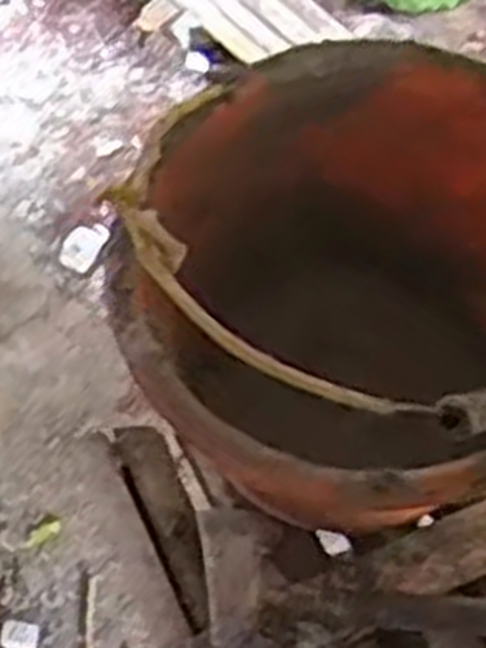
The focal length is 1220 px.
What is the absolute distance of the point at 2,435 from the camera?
2668mm

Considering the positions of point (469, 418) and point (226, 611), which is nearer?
point (469, 418)

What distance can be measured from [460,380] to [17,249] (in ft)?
6.927

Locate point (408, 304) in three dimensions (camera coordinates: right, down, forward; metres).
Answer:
(0.109, -0.013, 0.802)

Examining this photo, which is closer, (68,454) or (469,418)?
(469,418)

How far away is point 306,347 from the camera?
32.64 inches

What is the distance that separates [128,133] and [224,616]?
2.255 metres

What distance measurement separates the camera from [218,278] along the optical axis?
797mm

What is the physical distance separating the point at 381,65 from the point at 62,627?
6.391ft

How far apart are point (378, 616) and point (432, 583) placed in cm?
4.6

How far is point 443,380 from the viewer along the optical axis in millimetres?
824

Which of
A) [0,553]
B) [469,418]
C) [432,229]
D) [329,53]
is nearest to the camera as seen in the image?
[469,418]

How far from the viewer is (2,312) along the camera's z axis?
9.124ft

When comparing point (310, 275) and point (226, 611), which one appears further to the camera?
point (310, 275)

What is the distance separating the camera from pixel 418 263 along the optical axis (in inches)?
30.60

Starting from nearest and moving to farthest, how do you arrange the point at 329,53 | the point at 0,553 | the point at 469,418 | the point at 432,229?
the point at 469,418
the point at 329,53
the point at 432,229
the point at 0,553

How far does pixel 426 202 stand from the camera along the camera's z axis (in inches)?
29.06

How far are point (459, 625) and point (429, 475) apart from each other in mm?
183

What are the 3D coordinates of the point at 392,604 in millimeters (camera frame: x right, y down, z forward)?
(89, 166, 719)

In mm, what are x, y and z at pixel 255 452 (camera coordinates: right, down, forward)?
(6, 62, 583)

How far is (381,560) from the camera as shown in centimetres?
74.9

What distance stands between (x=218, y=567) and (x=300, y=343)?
17.9cm

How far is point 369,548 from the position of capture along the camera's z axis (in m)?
0.754
